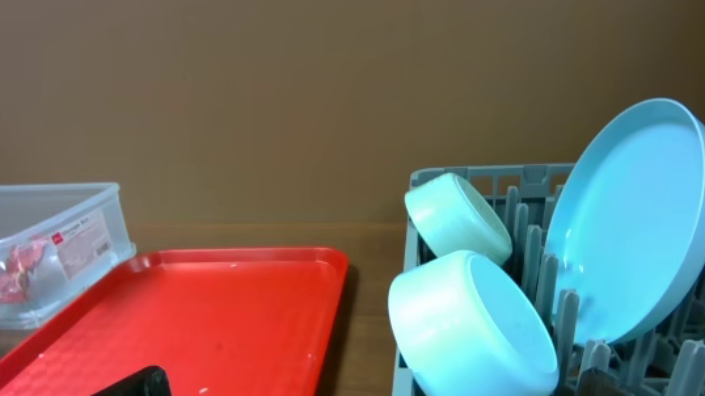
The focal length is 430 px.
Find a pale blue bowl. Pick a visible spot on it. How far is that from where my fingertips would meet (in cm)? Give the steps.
Where the fingertips would meet: pixel (372, 388), depth ≈ 9.5 cm
Pale blue bowl: pixel (641, 202), depth ≈ 31.6 cm
Ahead = object depth − fingertip depth = 31.6 − 9.5 = 22.1 cm
Right of the fingertips ≈ 20.1 cm
Down from the fingertips ≈ -5.7 cm
Total distance = √(ahead² + right² + down²) = √(22.1² + 20.1² + (-5.7)²) = 30.4 cm
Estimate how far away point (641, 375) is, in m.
0.305
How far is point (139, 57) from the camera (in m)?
0.586
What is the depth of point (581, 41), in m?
0.505
